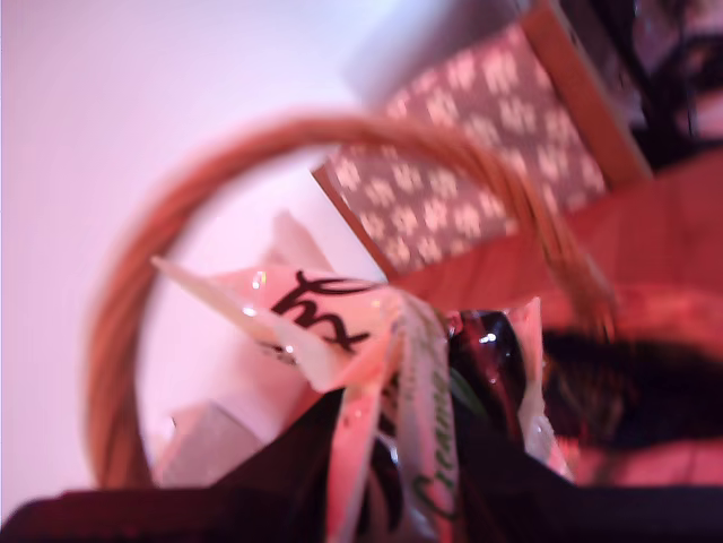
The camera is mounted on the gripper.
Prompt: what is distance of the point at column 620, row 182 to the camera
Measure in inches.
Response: 17.7 in

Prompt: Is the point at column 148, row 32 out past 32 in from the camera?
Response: no

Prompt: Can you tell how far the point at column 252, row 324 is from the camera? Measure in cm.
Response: 10.8 cm

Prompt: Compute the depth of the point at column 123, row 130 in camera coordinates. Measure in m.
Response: 0.540 m

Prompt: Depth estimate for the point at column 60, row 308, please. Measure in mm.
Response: 470 mm

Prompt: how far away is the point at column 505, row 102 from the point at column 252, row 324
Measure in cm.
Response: 40.7 cm

